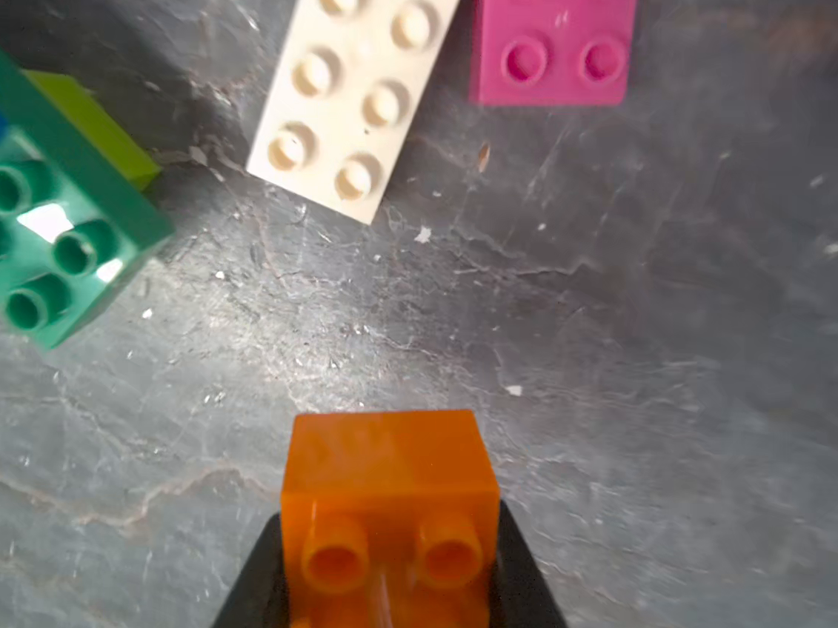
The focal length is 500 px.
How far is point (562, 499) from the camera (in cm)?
15.9
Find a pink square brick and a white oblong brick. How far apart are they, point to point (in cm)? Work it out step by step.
Pink square brick: at (559, 17), depth ≈ 10.7 cm
White oblong brick: at (366, 39), depth ≈ 11.0 cm
Offset across the image ≈ 4.2 cm
Depth offset = 11.0 - 10.7 = 0.3 cm
Total distance = sqrt(offset across the image^2 + depth offset^2) = sqrt(4.2^2 + 0.3^2) = 4.2 cm
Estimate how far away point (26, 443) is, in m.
0.160
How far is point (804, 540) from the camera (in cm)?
16.1
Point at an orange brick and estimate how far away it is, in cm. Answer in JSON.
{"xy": [389, 517], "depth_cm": 7.3}
